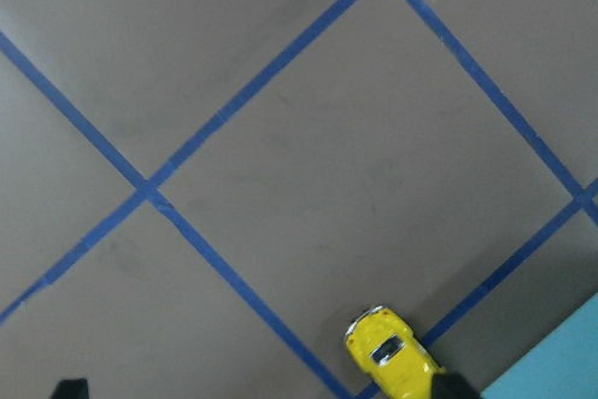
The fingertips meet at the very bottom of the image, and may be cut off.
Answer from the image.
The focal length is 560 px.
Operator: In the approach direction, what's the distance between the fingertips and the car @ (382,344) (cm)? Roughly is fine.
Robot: about 24cm
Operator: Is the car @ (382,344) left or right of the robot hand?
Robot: right
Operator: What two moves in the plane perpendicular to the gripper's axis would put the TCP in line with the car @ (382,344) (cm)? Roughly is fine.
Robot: right: 11cm, down: 8cm
